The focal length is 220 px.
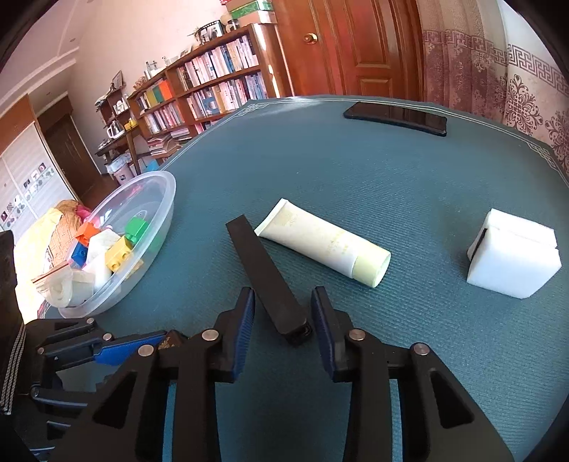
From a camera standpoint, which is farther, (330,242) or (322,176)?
(322,176)

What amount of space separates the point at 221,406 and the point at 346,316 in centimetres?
8.9

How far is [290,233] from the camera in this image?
0.149 metres

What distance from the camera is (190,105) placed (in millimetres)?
1324

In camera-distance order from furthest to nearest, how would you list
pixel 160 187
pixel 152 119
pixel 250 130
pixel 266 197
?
pixel 152 119 > pixel 250 130 > pixel 160 187 > pixel 266 197

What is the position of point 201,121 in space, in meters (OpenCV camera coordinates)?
(-0.588, -0.859, 1.377)

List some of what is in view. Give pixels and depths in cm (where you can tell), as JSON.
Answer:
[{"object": "dark phone", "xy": [395, 119], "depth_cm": 25.1}, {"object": "white foam block", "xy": [512, 263]}, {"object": "cream tube", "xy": [324, 242], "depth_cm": 13.1}, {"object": "teal-covered desk", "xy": [409, 185], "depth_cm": 16.9}, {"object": "long black comb", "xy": [265, 277], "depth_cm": 11.7}]

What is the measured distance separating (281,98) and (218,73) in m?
0.987

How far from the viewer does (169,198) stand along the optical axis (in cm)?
19.3

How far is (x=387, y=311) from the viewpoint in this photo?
0.359ft

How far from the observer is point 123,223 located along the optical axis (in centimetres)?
25.7

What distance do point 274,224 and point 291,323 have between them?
3.25 inches

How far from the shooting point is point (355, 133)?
256mm

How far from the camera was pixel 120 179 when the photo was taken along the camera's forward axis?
7.557 ft

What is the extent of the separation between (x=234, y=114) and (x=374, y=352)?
55.8cm

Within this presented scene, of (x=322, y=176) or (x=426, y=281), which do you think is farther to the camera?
(x=322, y=176)

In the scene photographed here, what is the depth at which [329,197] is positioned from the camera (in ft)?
0.603

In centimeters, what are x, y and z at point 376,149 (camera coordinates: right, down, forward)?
(10.9, -10.0, 21.8)
